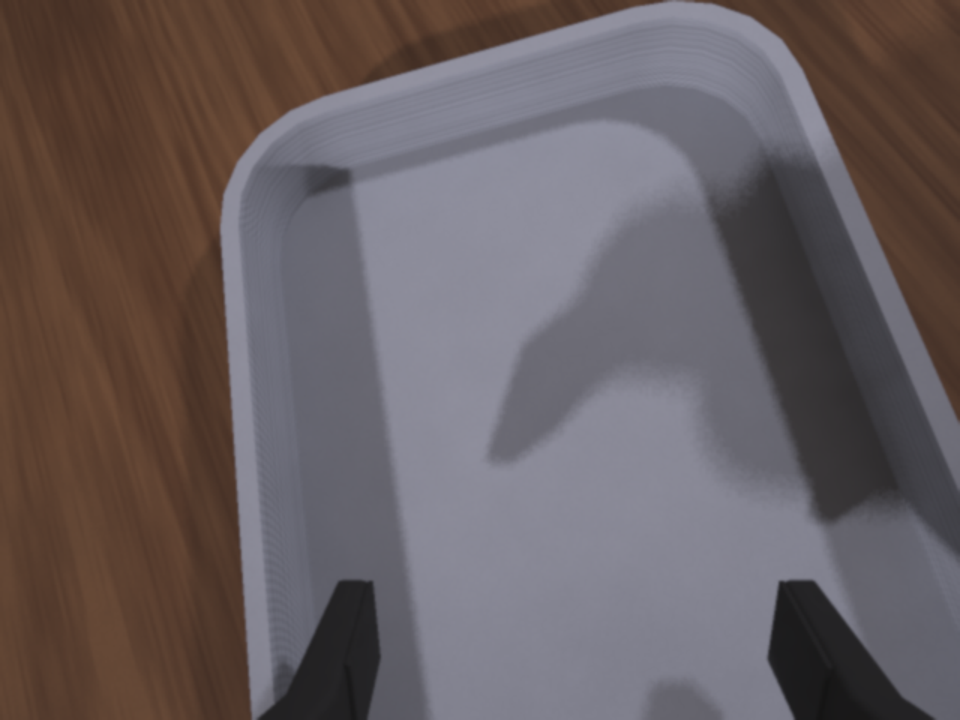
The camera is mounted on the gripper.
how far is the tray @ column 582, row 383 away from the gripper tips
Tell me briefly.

0.056 meters away.

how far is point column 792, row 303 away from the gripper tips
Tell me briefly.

0.087 meters away.

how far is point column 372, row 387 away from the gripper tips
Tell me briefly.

0.074 meters away.

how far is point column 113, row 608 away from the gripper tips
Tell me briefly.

0.113 meters away.

